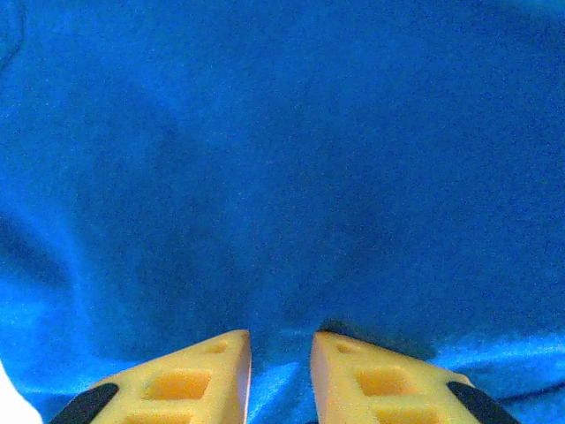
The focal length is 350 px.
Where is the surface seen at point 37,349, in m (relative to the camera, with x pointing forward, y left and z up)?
(0.120, 0.085, -0.047)

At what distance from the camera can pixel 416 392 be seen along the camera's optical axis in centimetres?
6.6

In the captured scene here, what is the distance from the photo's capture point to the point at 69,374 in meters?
0.118

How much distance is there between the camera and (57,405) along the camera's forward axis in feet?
0.404

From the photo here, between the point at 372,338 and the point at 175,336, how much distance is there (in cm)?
5.8

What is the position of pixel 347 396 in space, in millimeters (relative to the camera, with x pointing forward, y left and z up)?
(61, -11, -32)

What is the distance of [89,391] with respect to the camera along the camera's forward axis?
0.061 meters

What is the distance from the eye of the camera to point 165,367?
70 millimetres

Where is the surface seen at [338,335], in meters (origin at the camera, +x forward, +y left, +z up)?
(0.085, -0.014, -0.029)

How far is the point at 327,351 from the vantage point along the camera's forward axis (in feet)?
0.254

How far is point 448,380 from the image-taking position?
65 millimetres

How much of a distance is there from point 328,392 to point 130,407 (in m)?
0.039

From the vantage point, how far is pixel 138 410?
0.057 m

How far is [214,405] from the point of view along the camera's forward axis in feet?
0.190
